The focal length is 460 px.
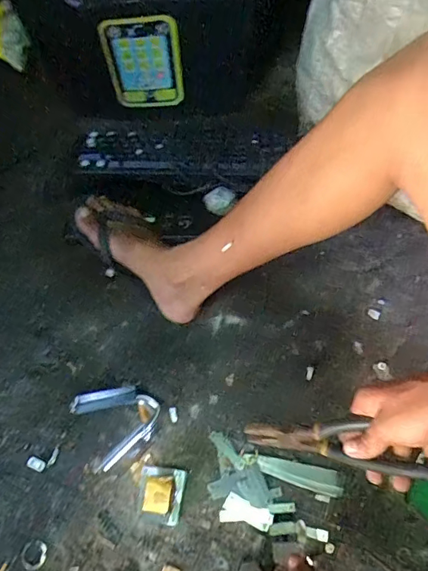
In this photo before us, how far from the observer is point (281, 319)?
73.0 cm

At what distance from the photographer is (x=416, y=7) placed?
552 millimetres

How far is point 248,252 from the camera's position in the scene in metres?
0.575

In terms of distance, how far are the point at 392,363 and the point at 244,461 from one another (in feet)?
0.869

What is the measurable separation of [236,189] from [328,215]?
0.298 m

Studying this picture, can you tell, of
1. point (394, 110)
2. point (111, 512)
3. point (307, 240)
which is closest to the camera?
point (394, 110)

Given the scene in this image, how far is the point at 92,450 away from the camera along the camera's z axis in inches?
25.62

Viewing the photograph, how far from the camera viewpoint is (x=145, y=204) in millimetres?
774

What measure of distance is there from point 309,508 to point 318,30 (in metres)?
0.715

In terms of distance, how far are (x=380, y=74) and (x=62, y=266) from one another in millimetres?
559

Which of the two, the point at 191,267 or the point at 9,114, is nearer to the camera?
the point at 191,267

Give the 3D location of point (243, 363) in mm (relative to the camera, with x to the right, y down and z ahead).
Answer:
(45, 119, 694)

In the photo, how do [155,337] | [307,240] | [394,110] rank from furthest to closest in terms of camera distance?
1. [155,337]
2. [307,240]
3. [394,110]

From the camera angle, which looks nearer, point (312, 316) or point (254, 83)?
point (312, 316)

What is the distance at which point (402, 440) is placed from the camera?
36.7 cm

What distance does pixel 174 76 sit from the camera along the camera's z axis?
80.1 centimetres

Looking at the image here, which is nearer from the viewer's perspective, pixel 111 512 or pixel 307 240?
pixel 307 240

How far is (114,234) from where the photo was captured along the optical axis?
2.274 ft

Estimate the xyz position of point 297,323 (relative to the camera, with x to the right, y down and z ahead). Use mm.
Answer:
(132, 60, 725)

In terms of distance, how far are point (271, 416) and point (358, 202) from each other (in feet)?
1.128

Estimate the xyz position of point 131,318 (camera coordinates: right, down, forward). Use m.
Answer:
(-0.129, 0.052, 0.714)

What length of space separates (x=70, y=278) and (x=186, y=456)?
34.0cm

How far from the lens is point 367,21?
62.3 centimetres
